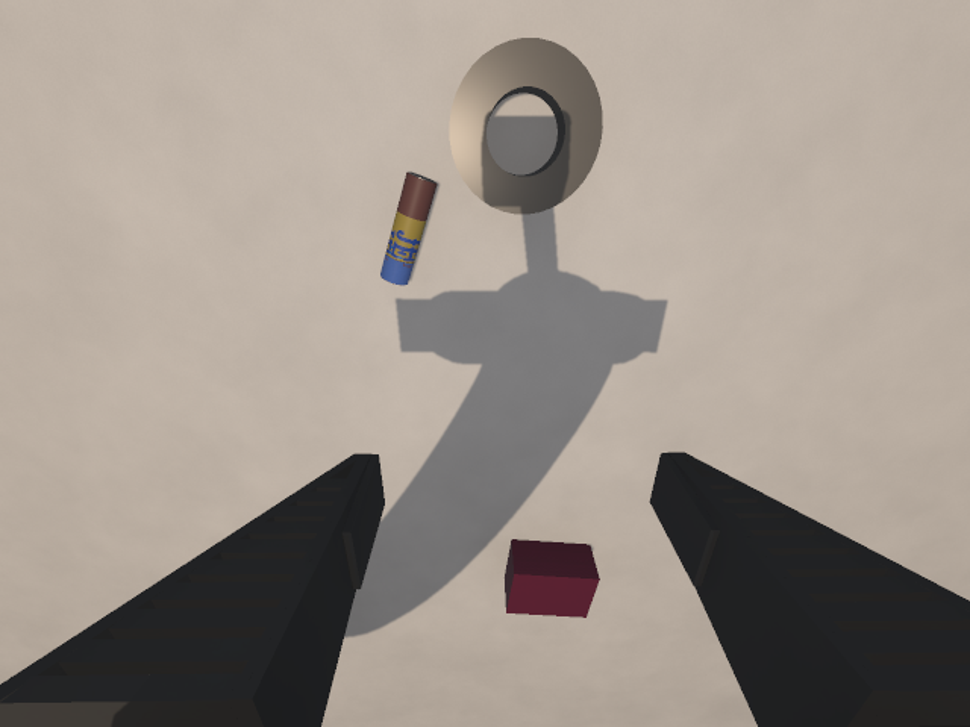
Question: Side of the block with respect to the end effector: left or right?
Answer: Right.

Question: Is it an upward or downward move in the gripper's image to point at the roll of tape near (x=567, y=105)?
Answer: Up.

Question: Would a 0.04m advance of the TCP along its approach vector fall short of the roll of tape?
Answer: Yes.

Question: Along the approach axis only, how far from the fingertips to the block in m?
Answer: 0.109m.

Question: How far up or down in the gripper frame must the TCP shift to be aligned with the block in m?
Answer: Down by 0.182m.

